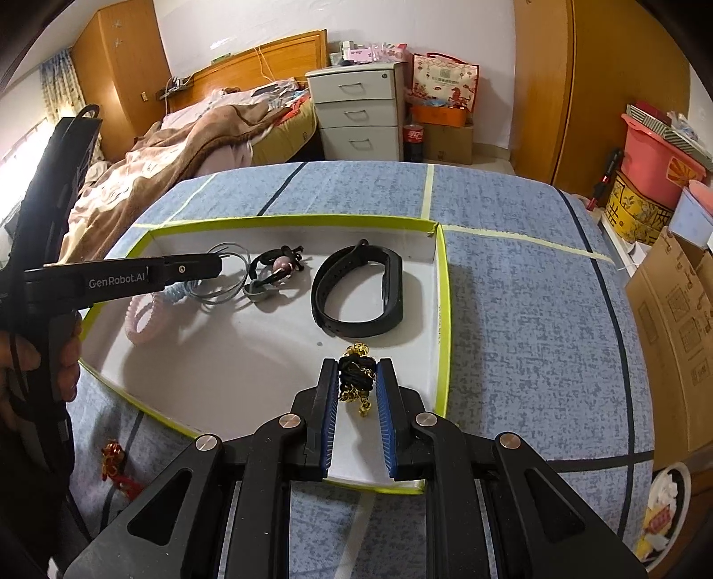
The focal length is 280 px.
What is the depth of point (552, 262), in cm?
16.9
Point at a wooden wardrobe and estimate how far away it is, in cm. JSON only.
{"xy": [555, 139], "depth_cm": 58.9}
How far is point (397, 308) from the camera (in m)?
0.144
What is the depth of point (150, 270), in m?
0.117
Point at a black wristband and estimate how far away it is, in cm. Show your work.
Position in the image: (350, 258)
Endpoints: (312, 288), (402, 288)
Span in pixels = 402 - 312 = 90 px
True span ~ 5.3 cm
Depth = focal length * true span / span in pixels = 280 * 5.3 / 90 = 16.5 cm
